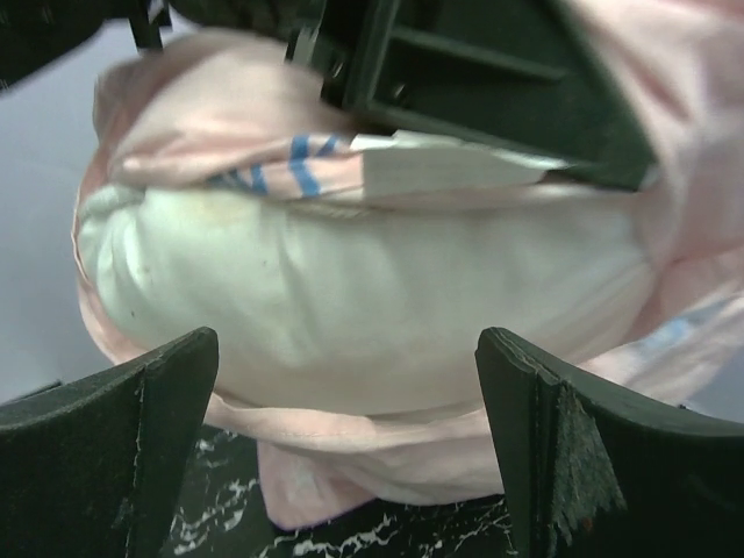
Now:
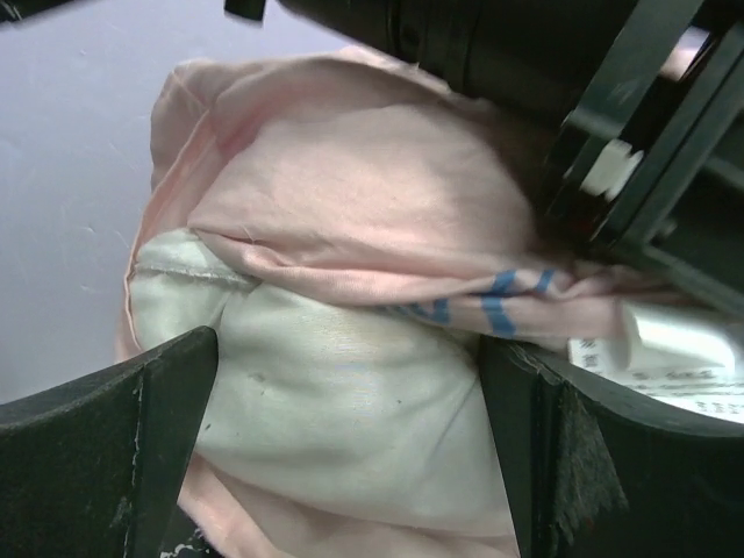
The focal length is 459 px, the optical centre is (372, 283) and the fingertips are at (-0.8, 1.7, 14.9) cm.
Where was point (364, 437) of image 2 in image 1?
[244, 297]
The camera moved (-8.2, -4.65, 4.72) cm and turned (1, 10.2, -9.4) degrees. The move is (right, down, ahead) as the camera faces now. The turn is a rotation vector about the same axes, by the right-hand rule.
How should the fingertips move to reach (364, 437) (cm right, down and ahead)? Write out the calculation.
Same point in image 1: (244, 297)
Lens distortion: small
Without the rotation = (244, 297) rotated by (-1, -10.2, 9.4) degrees = (149, 277)
Disparity in x = 149 − 364 = -215 px
Pixels from centre = 149 − 372 = -223 px
Depth = (focal length × move right − pixels from centre × move ahead) / disparity = (459 × (-8.2) − (-223) × 4.72) / (-215) = (-3763.8 − (-1052.56)) / (-215) = -2711.24 / (-215) = 12.6 cm
Right of the camera = (x − centre x) × depth / focal length = (364 − 372) × 12.6 / 459 = -0.2 cm
Down from the camera = (y − centre y) × depth / focal length = (437 − 283) × 12.6 / 459 = 4.2 cm
Offset = (right, down, depth) − fingertips = (-0.2, 4.2, 12.6) − (-0.8, 1.7, 14.9) = (0.6, 2.5, -2.3) cm
Would the fingertips close on that exact spot? maybe
